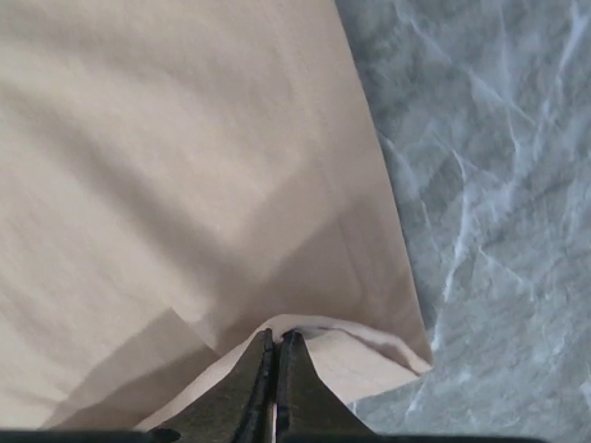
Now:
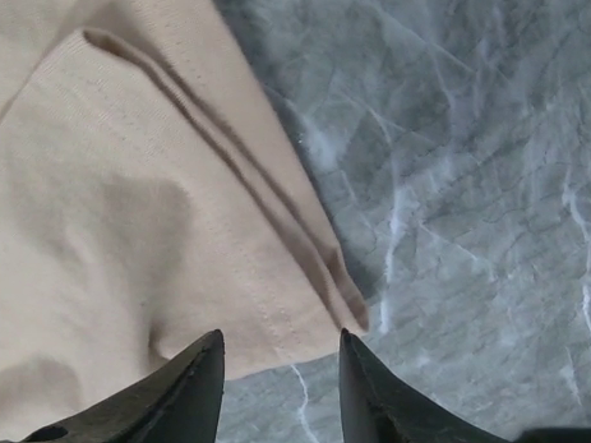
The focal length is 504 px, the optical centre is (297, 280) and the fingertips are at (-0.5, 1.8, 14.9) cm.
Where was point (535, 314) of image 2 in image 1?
[564, 332]
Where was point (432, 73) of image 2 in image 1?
[505, 124]
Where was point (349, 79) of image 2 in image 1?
[440, 126]
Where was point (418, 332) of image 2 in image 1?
[464, 349]
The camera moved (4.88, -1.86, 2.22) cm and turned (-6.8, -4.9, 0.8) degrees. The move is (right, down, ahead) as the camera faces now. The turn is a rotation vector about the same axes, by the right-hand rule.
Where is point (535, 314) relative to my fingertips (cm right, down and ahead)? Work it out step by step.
Same point in image 1: (564, 332)
Lens distortion: small
Corrected for the turn = (564, 332) rotated by (6.8, 4.9, -0.8) degrees = (621, 269)
Parallax in x = 621 - 535 = 86 px
Pixels from centre = 621 - 297 = 324 px
Depth = (focal length × move right - pixels from centre × move ahead) / parallax = (504 × 4.88 - 324 × 2.22) / 86 = (2459.52 - 719.28) / 86 = 1740.24 / 86 = 20.2 cm
Right of the camera = (x - centre x) × depth / focal length = (535 - 297) × 20.2 / 504 = 9.5 cm
Down from the camera = (y - centre y) × depth / focal length = (314 - 280) × 20.2 / 504 = 1.4 cm
From the fingertips = (right, down, depth) - fingertips = (9.5, 1.4, 20.2) - (-0.5, 1.8, 14.9) = (10.0, -0.4, 5.3) cm
Between the fingers? no
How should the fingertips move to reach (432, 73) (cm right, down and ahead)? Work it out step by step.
Same point in image 1: (505, 124)
Lens distortion: small
Corrected for the turn = (505, 124) rotated by (6.8, 4.9, -0.8) degrees = (566, 44)
Parallax in x = 566 - 432 = 134 px
Pixels from centre = 566 - 297 = 269 px
Depth = (focal length × move right - pixels from centre × move ahead) / parallax = (504 × 4.88 - 269 × 2.22) / 134 = (2459.52 - 597.18) / 134 = 1862.34 / 134 = 13.9 cm
Right of the camera = (x - centre x) × depth / focal length = (432 - 297) × 13.9 / 504 = 3.7 cm
Down from the camera = (y - centre y) × depth / focal length = (73 - 280) × 13.9 / 504 = -5.7 cm
From the fingertips = (right, down, depth) - fingertips = (3.7, -5.7, 13.9) - (-0.5, 1.8, 14.9) = (4.2, -7.5, -1.0) cm
Between the fingers? no
